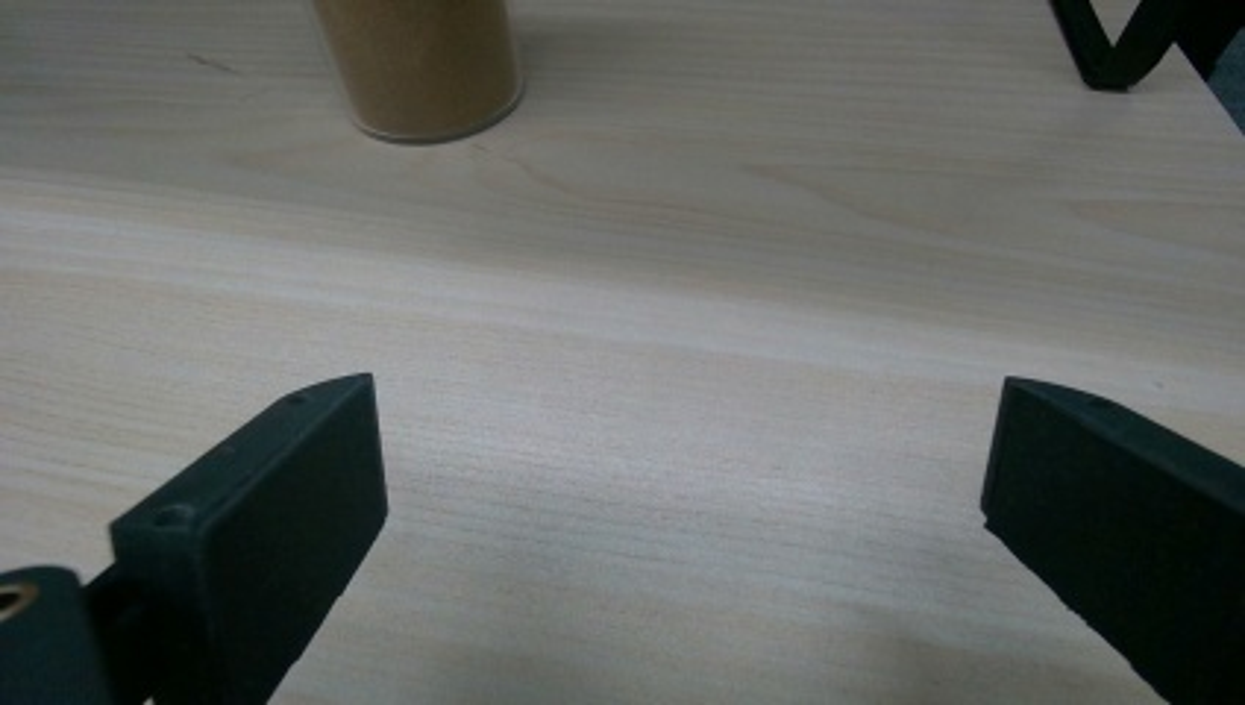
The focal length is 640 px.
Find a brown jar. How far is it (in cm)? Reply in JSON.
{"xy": [421, 51], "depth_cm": 26.5}
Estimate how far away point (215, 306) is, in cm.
23.4
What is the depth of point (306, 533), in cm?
7.3
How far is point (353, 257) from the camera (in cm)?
24.9
